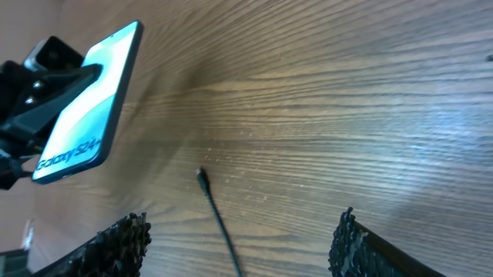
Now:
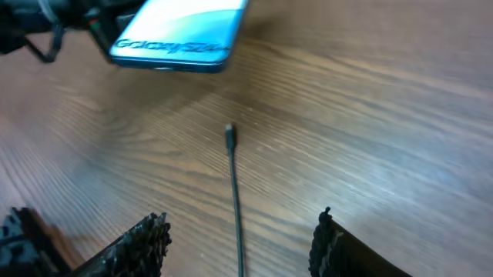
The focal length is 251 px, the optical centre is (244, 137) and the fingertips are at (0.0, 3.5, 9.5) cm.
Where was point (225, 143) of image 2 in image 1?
[200, 186]
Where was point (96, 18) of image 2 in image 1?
[35, 144]
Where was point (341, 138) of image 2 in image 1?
[289, 146]
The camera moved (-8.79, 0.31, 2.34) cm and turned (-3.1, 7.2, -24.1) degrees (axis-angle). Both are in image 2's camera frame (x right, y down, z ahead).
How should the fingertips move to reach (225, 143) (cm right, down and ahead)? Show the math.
Same point in image 1: (200, 186)
Lens distortion: small
Without the rotation = (200, 186) rotated by (3.1, -7.2, 24.1) degrees = (154, 144)
Shift in x = 154 - 225 = -71 px
Pixels from centre = 154 - 244 = -90 px
Depth = (focal length * move right - pixels from centre * move ahead) / shift = (251 * (-8.79) - (-90) * 2.34) / (-71) = (-2206.29 - (-210.6)) / (-71) = -1995.69 / (-71) = 28.1 cm
Right of the camera = (x - centre x) * depth / focal length = (225 - 244) * 28.1 / 251 = -2.1 cm
Down from the camera = (y - centre y) * depth / focal length = (143 - 137) * 28.1 / 251 = 0.7 cm
Offset = (right, down, depth) - fingertips = (-2.1, 0.7, 28.1) - (0.0, 3.5, 9.5) = (-2.1, -2.8, 18.6) cm
Is that point where the fingertips would close? no
